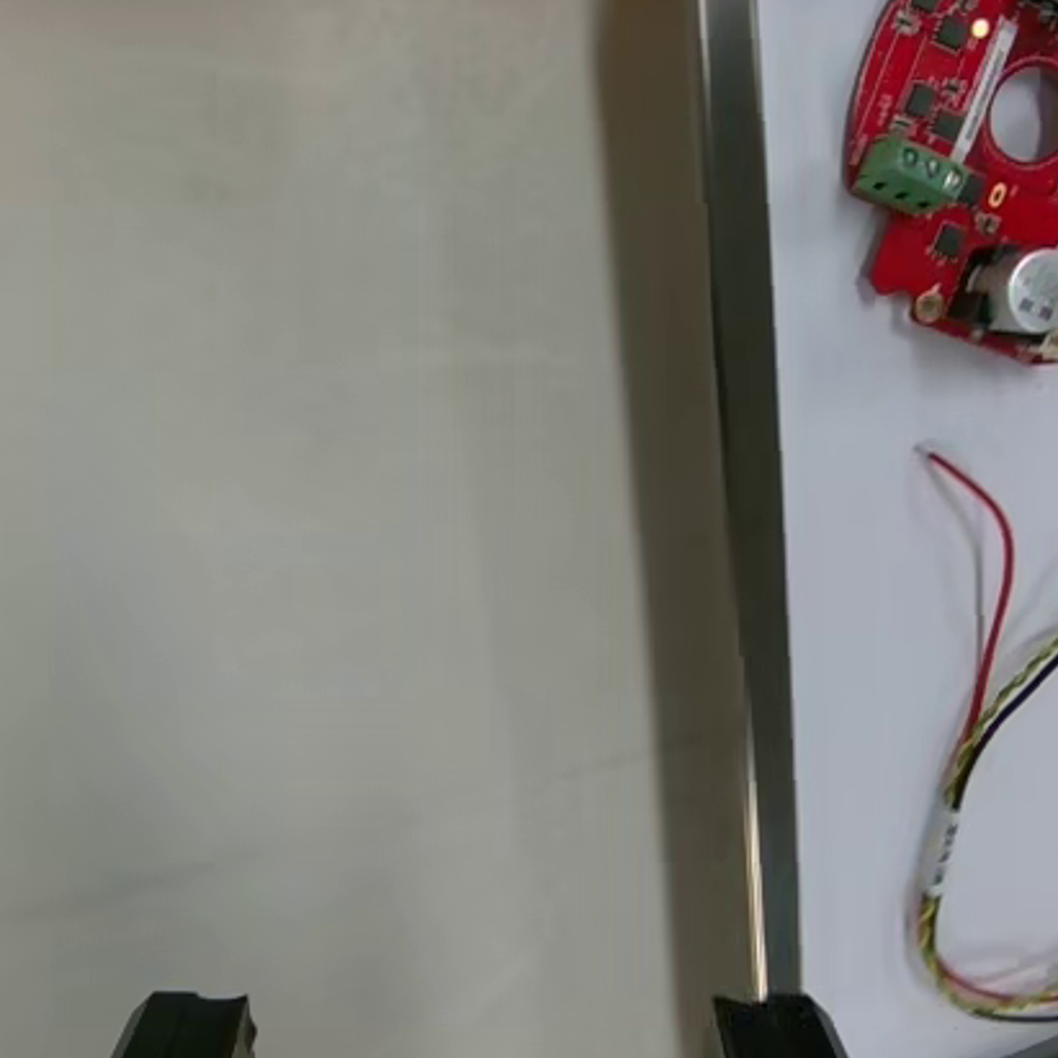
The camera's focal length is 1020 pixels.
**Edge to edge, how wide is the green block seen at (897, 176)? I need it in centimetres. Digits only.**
1.3

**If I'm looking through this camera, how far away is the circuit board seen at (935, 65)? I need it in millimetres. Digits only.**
194

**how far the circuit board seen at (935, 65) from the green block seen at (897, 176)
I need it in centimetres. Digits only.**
2.3

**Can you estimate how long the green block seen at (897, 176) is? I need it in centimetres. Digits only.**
1.9

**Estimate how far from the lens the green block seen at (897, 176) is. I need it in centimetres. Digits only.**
19.4

